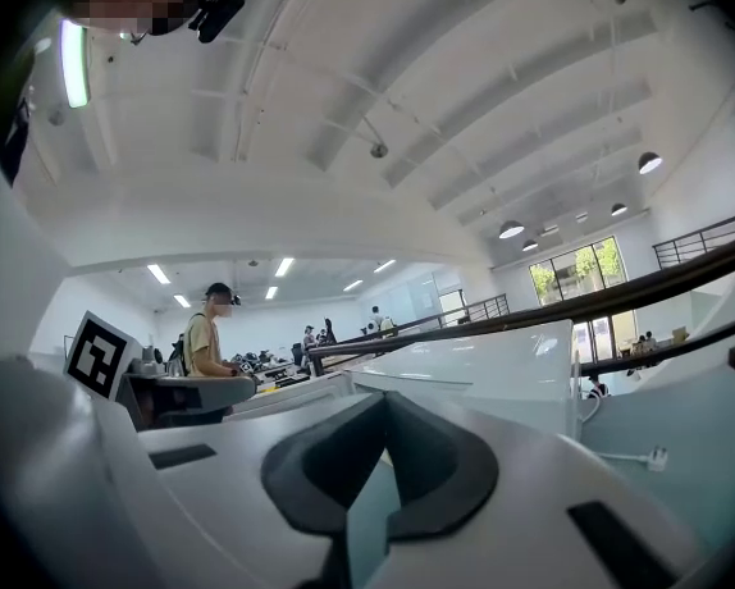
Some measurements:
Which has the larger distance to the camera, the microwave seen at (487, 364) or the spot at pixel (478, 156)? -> spot at pixel (478, 156)
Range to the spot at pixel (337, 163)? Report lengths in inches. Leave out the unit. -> 107.6
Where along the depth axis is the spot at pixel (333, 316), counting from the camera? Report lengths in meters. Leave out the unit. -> 5.472
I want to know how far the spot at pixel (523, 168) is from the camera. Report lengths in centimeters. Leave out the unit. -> 293.3
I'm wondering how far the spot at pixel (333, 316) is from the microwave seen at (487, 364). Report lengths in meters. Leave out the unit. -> 5.392
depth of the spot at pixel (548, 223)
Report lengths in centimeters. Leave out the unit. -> 381.5
